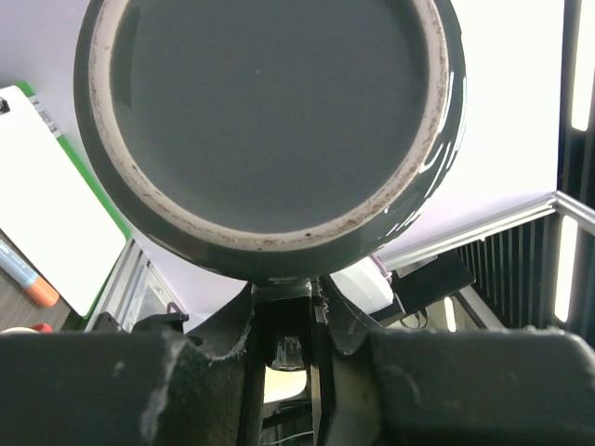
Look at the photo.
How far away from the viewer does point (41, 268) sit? around 0.478 metres
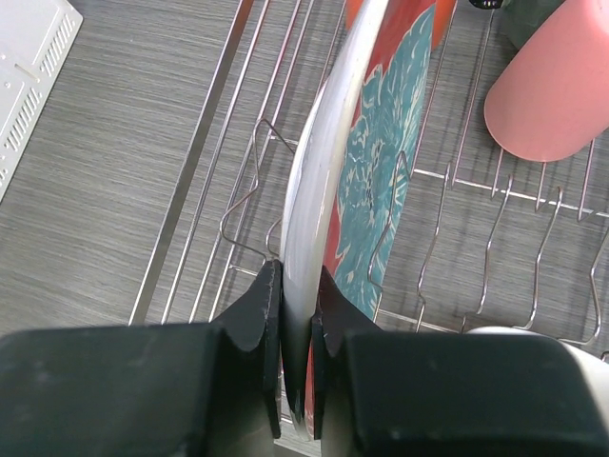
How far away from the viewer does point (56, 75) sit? around 0.367 metres
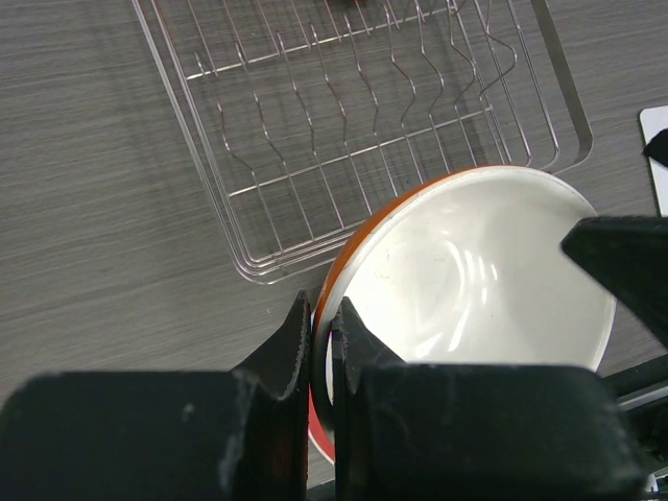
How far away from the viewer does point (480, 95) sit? around 0.438 metres
